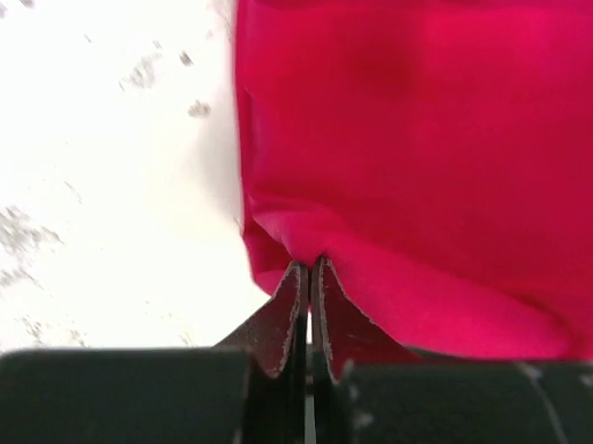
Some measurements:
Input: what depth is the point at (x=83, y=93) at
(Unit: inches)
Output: The camera is 8.6 in from the point at (x=83, y=93).
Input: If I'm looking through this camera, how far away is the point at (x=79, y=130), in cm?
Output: It's 22.3 cm away.
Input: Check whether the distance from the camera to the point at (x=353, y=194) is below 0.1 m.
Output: no
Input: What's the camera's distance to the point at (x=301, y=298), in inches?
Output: Looks like 4.3 in.
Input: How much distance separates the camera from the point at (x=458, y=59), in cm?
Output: The point at (x=458, y=59) sits about 23.4 cm away.
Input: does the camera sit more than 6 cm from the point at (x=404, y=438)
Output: no
